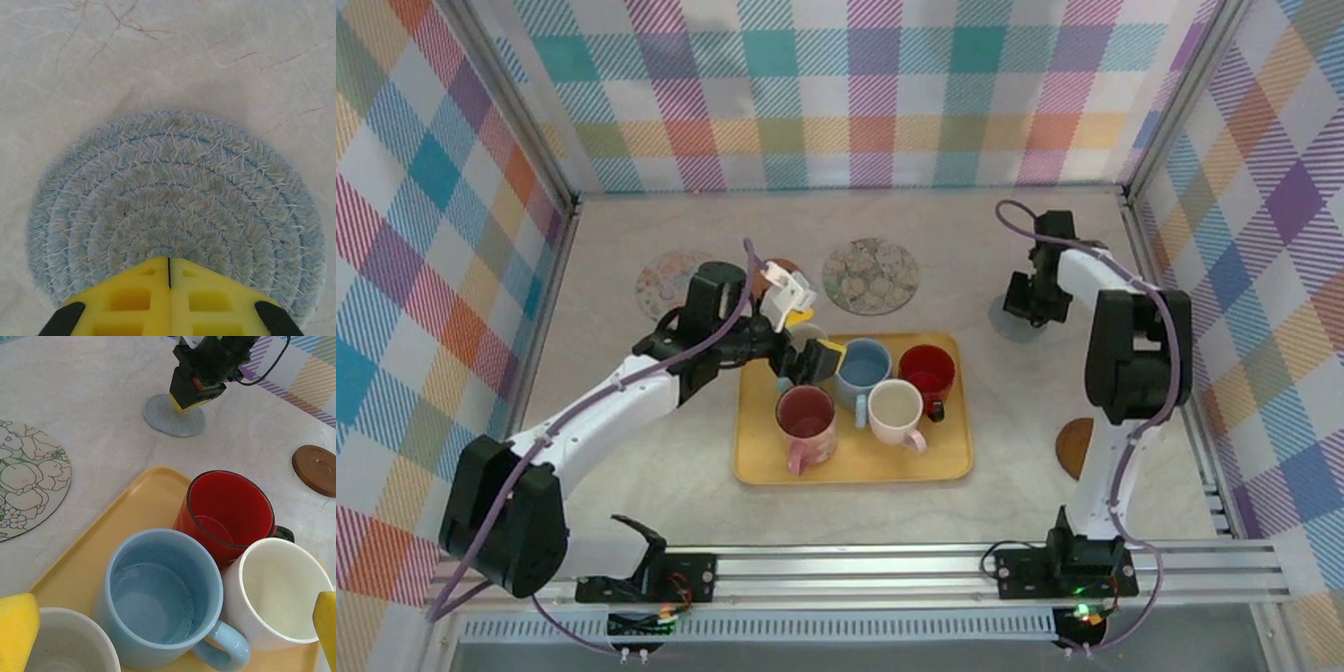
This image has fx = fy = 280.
What about the blue cup at (156, 602), within 9cm of the jaw tips?

No

